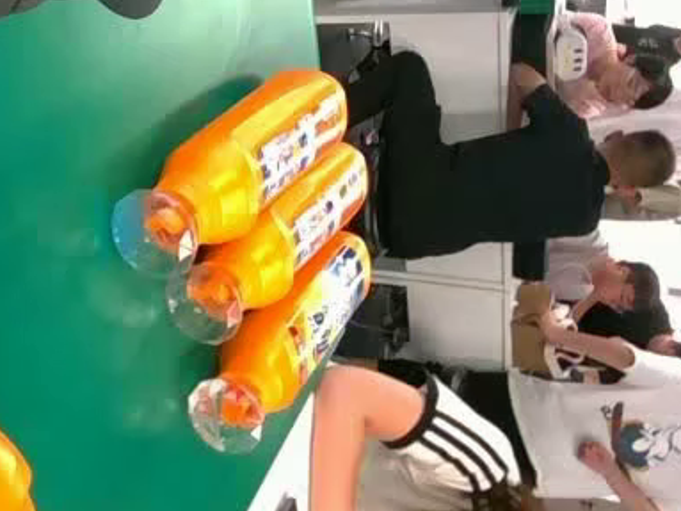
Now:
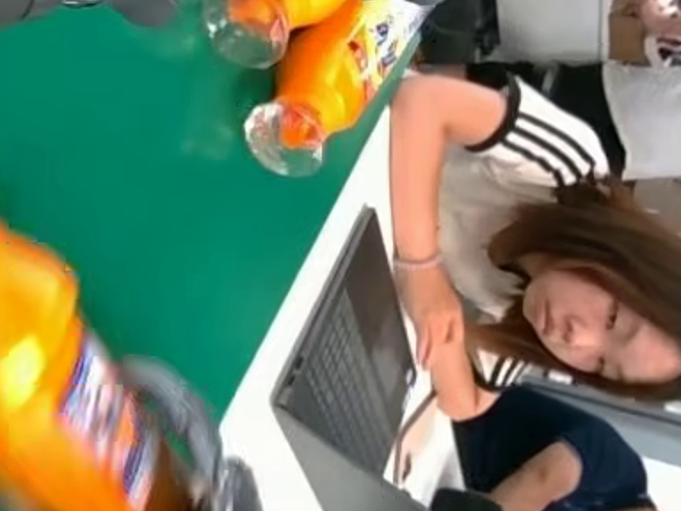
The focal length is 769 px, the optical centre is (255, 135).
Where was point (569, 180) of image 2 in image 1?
[484, 486]
